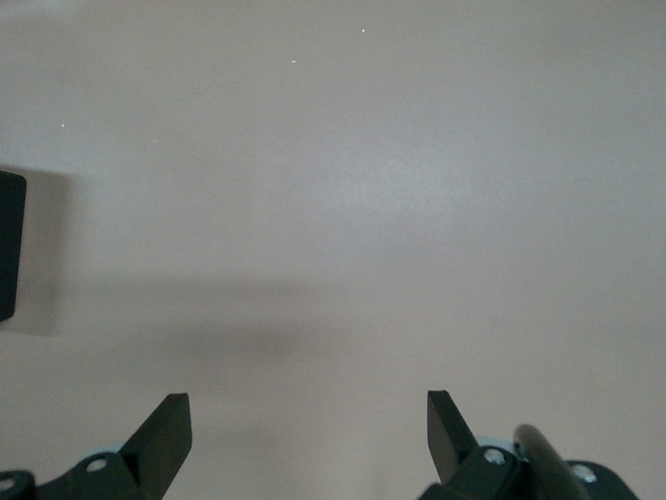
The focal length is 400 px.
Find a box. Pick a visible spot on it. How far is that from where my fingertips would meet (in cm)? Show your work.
Where the fingertips would meet: pixel (309, 398), depth ~ 16.4 cm
Box: pixel (8, 246), depth ~ 58.4 cm
Forward = object depth - fingertip depth = 58.4 - 16.4 = 42.0 cm
Right of the fingertips ~ -46.8 cm
Down from the fingertips ~ -6.8 cm
Distance = sqrt(forward**2 + right**2 + down**2) = sqrt(42.0**2 + (-46.8)**2 + (-6.8)**2) = 63.2 cm
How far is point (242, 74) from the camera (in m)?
0.603
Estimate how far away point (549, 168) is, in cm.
61.6
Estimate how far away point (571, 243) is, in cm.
62.4
